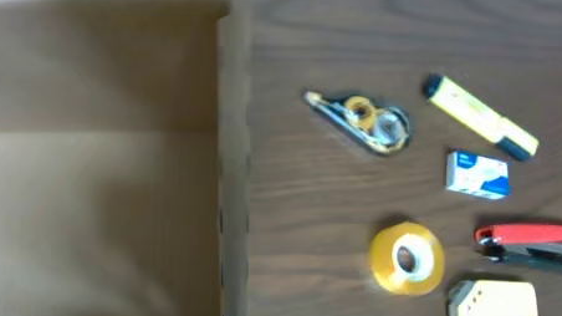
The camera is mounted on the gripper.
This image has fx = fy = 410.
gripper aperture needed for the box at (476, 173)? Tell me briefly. About 0.036 m, judging by the image.
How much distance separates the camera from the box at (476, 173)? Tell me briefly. About 0.345 m from the camera.
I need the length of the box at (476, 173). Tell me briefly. Around 0.056 m long.
